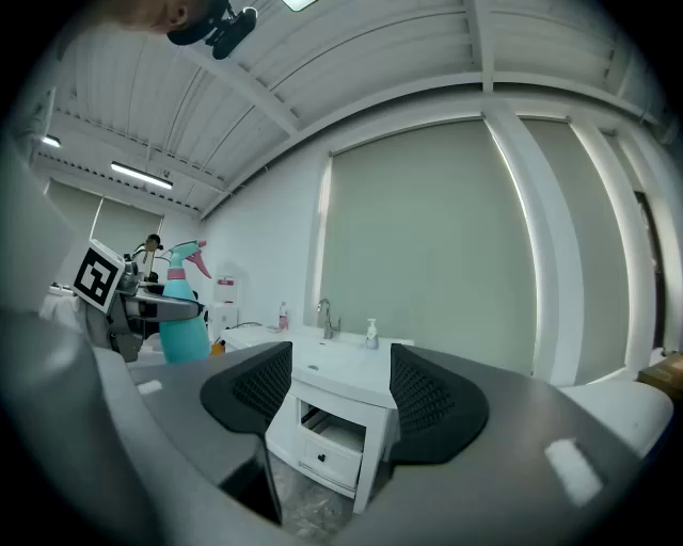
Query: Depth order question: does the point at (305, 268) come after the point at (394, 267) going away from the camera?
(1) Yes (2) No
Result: 1
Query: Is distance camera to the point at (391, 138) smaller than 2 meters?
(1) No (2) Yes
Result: 2
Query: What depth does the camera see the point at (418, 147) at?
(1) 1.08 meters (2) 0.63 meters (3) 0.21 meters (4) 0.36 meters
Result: 1
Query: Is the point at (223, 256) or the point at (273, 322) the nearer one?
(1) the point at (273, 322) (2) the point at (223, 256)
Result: 1
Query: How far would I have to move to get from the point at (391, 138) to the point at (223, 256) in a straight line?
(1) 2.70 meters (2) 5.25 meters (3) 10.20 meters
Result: 1
